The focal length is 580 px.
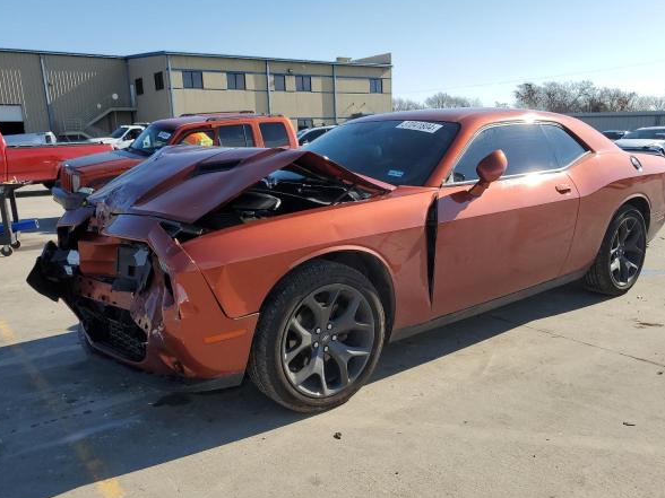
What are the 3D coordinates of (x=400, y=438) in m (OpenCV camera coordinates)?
(0.34, 0.96, 2.91)

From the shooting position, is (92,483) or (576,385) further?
(576,385)

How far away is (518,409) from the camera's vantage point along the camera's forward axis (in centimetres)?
319

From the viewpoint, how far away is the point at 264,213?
3.15 metres

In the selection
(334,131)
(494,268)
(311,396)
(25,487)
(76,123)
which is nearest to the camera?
(25,487)

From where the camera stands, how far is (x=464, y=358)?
12.7ft

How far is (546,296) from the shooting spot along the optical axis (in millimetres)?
5249

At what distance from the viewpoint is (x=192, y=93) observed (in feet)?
136

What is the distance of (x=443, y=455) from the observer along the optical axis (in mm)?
2762

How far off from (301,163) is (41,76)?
140 feet

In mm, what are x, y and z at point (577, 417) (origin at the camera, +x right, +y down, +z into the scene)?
(1310, 902, 3100)

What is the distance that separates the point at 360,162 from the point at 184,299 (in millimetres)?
1840

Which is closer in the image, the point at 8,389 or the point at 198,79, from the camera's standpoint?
the point at 8,389

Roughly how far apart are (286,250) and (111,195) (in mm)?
1296

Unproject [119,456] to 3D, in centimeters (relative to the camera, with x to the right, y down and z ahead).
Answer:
(-103, 101, 279)

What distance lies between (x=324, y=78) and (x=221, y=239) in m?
47.6

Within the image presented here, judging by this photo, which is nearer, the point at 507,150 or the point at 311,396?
the point at 311,396

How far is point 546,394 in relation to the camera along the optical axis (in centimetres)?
336

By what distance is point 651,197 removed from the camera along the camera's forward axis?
5.22 m

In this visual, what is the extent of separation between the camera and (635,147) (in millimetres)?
19212

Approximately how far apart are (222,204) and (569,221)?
2.69 meters

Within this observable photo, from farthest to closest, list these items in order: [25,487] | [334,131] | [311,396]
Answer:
[334,131], [311,396], [25,487]

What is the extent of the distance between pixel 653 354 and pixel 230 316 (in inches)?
115
